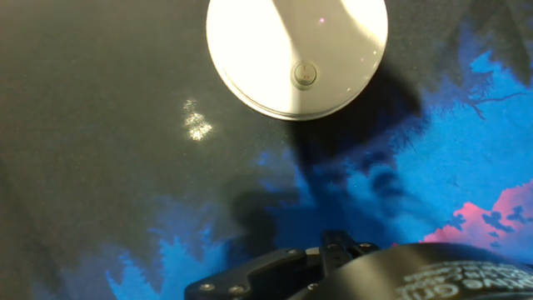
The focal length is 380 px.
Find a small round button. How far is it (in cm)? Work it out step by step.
Pixel: (304, 71)
Edges: (305, 62), (305, 85)
Apparent span = 85 − 62 = 23 px
Physical span ≈ 1.7 cm
Depth = focal length × physical span ÷ apparent span = 380 × 1.7 ÷ 23 = 28.1 cm
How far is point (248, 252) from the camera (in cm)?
30.7
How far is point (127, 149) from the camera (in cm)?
29.5
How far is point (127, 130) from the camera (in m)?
0.295
